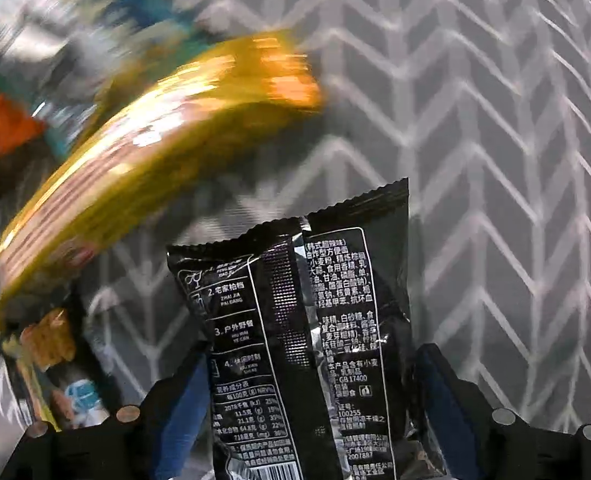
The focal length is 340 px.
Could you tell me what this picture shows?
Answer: A gripper reaches around a black packet with white printed text, with a shiny gold packet and other wrappers nearby on a grey zigzag-patterned fabric.
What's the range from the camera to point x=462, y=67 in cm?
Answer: ~12.4 cm
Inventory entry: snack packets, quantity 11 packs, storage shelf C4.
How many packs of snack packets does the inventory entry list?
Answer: The entry lists 11 packs.
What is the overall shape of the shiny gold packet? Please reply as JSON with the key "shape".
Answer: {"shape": "long and narrow"}
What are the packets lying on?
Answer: A grey patterned fabric
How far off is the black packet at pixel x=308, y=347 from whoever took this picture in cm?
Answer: ~9.9 cm
